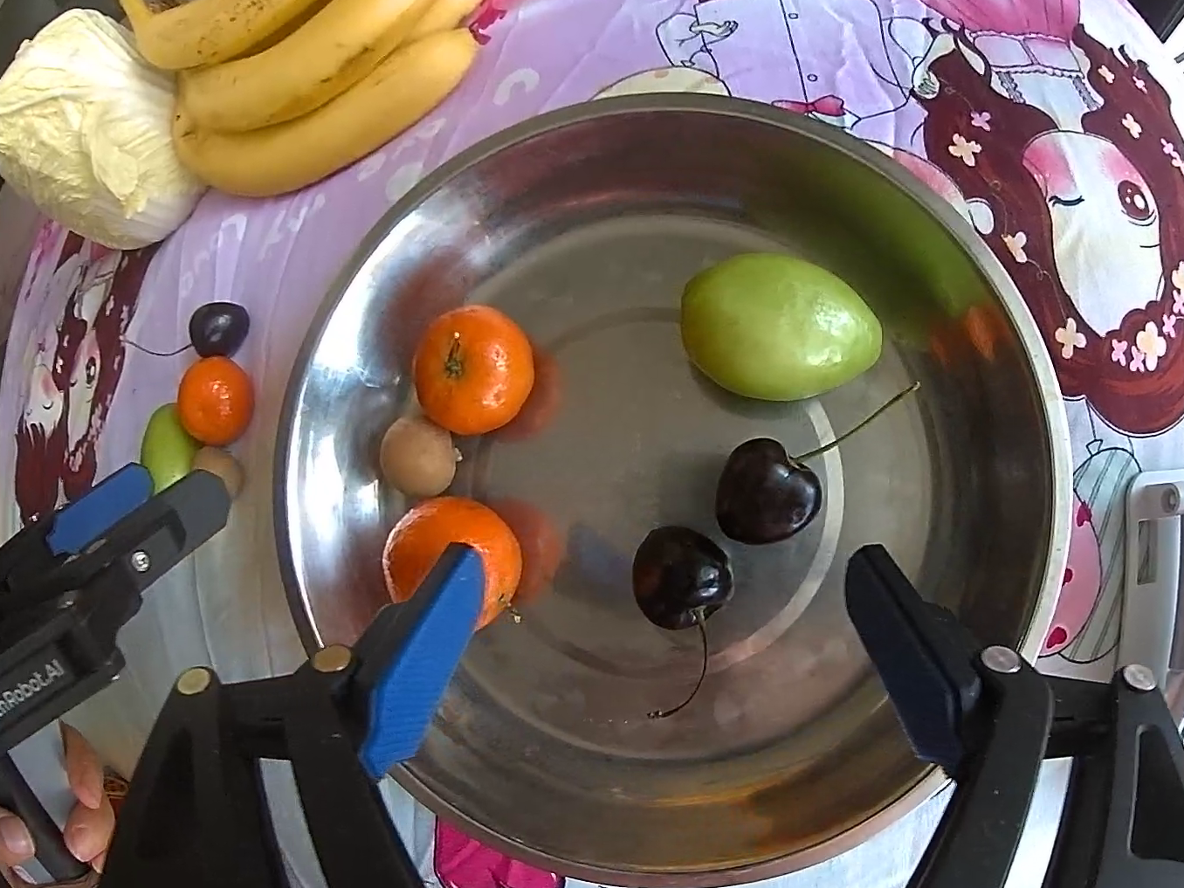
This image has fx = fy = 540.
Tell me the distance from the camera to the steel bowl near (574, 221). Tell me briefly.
Depth: 16.9 cm.
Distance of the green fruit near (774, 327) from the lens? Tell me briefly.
12.8 cm.
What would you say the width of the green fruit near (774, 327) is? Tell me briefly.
About 3.7 cm across.
